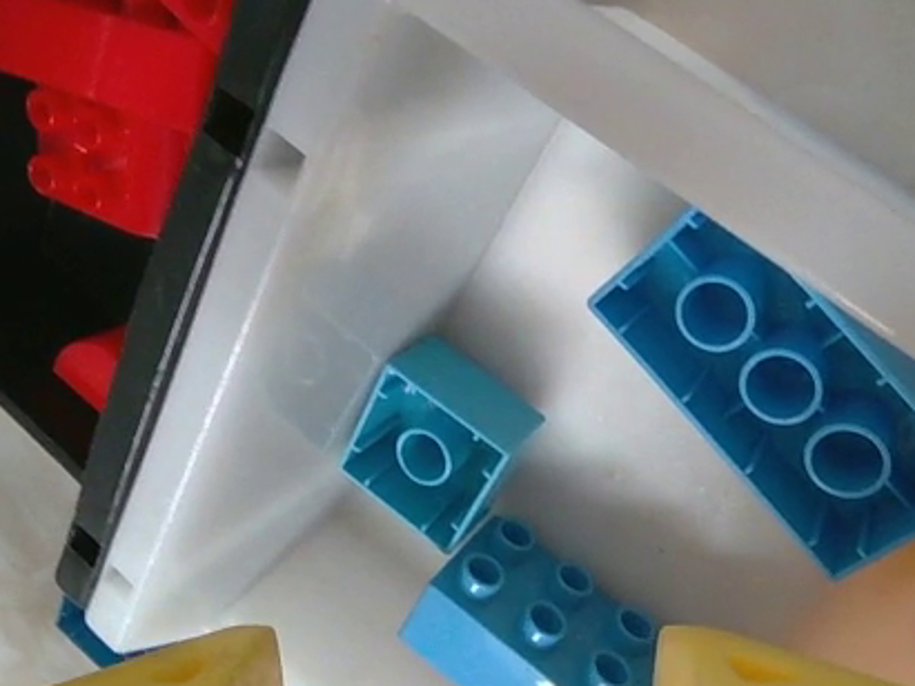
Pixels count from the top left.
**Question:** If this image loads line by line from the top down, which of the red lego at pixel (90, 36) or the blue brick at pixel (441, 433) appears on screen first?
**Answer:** the red lego

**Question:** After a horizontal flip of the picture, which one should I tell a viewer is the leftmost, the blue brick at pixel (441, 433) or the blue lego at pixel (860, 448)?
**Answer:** the blue lego

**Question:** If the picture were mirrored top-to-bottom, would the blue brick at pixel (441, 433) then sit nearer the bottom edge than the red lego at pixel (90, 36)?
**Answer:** no

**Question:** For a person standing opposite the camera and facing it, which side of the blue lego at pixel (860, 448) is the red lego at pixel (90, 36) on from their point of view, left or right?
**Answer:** right

